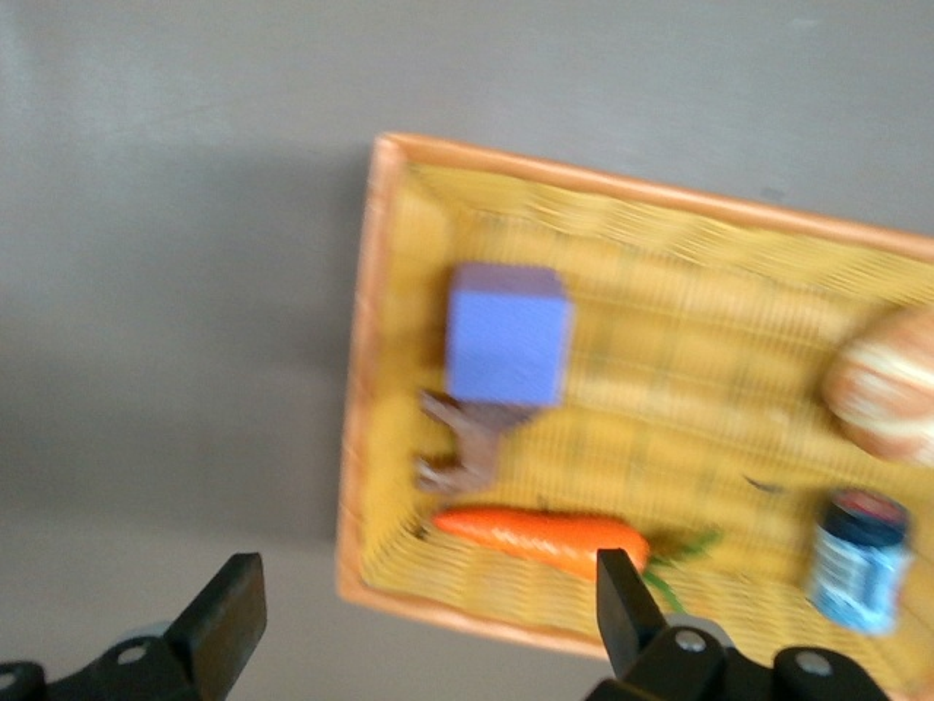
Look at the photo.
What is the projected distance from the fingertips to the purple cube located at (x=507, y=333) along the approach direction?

13.5 centimeters

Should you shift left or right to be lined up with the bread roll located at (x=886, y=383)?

Right

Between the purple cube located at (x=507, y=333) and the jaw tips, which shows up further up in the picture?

The purple cube located at (x=507, y=333)

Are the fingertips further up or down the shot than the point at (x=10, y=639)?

Up

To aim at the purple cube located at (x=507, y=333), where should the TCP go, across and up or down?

3.1 centimeters to the right / 5.4 centimeters up

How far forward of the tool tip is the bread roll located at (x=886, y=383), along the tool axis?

14.8 centimeters

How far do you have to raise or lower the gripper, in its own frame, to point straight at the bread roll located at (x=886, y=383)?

2.6 centimeters up

